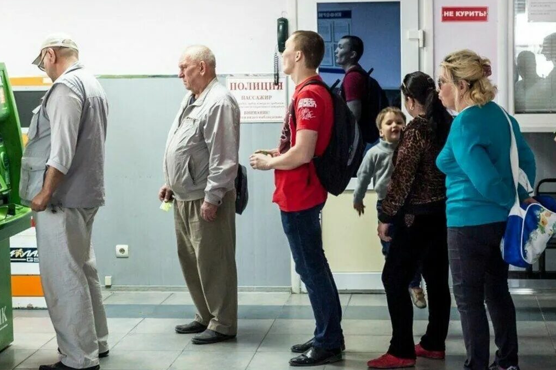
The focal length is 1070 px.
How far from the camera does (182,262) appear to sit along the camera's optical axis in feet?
19.8

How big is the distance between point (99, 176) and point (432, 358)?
1.93 metres

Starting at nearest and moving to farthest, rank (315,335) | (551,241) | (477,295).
(477,295) → (315,335) → (551,241)

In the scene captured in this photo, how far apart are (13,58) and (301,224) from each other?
9.52ft

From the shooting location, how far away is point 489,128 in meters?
4.46

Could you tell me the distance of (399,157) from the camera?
4995 millimetres

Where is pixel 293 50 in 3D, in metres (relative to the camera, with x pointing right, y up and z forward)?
(0.08, 0.66, 5.21)

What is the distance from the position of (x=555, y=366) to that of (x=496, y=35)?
7.93 feet

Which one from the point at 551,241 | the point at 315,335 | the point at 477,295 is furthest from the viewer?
the point at 551,241

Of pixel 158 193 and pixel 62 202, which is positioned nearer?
pixel 62 202

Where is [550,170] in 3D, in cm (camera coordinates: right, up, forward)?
(178, 9, 693)

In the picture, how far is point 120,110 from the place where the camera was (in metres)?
7.14

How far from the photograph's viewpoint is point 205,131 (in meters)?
5.66

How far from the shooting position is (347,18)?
689 cm

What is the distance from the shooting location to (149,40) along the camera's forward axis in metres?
7.07

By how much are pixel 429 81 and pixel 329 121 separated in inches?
20.6

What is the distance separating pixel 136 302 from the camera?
22.7 ft

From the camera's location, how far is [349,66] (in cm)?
692

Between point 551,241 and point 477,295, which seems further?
point 551,241

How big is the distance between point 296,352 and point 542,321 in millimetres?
1571

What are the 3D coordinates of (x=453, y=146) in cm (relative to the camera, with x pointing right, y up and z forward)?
(74, 16, 449)

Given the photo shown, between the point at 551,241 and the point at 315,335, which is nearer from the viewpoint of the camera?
the point at 315,335

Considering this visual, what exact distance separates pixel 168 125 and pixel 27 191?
6.52 feet
